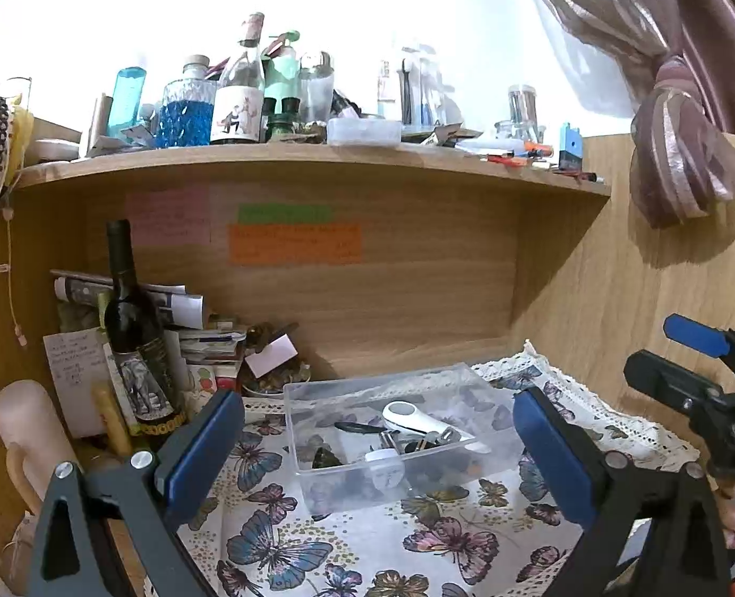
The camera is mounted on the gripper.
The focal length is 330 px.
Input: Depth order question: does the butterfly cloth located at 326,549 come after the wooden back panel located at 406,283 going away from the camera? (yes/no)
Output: No
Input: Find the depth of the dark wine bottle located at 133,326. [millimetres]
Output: Its depth is about 277 mm.
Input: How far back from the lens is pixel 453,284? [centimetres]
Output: Maybe 57.9 cm.
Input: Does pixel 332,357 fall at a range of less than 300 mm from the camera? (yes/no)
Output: No
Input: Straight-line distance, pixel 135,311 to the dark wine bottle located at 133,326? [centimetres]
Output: Best guess: 1.6 cm.
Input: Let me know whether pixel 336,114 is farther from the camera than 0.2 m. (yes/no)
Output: Yes
